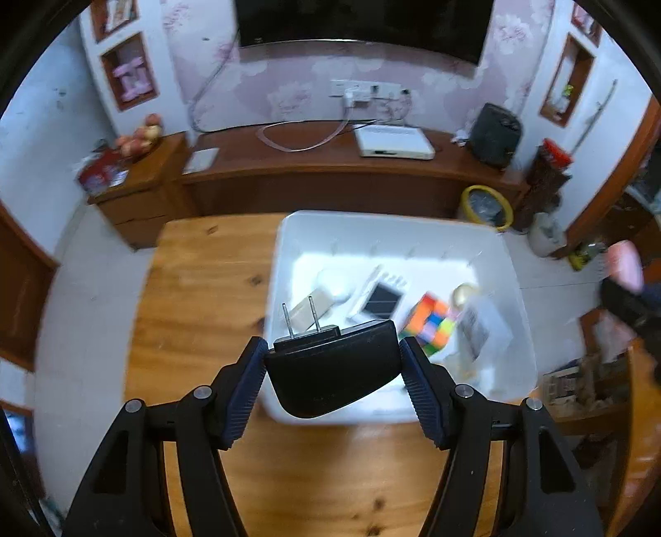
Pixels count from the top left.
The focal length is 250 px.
In this image, is the surface at (x=395, y=235) over 33 inches away from the camera? True or false? Answer: false
Report the depth value at the surface at (x=522, y=345). Use inches. Leave out the unit. Answer: 9.7
What's the extra depth of the surface at (x=323, y=128) beyond the surface at (x=219, y=407), in inches? Leave out the unit. Answer: 39.1
What is the distance between the camera and the surface at (x=148, y=176), in inches? Leave out the unit. Answer: 29.9
how far apart the surface at (x=148, y=176) and the surface at (x=430, y=328)
Use inches. Leave out the unit. Answer: 42.2
